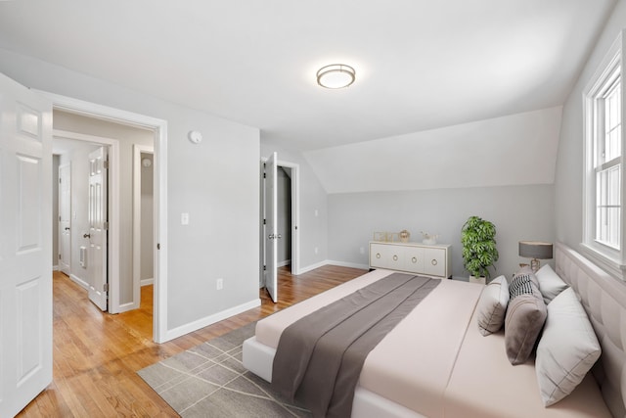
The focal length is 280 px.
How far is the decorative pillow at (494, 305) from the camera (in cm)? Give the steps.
Endpoints: (499, 275), (485, 336)
Real size ~ 39.8 cm
Size in the image = sqrt((499 - 485)**2 + (336 - 275)**2) = 63 px
Distance = focal length * real size / size in the image = 280 * 39.8 / 63 = 176.9 cm
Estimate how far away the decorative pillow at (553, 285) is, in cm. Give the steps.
Endpoints: (537, 270), (558, 295)
Real size ~ 23.0 cm
Size in the image = sqrt((558 - 537)**2 + (295 - 270)**2) = 33 px
Distance = focal length * real size / size in the image = 280 * 23.0 / 33 = 195.2 cm
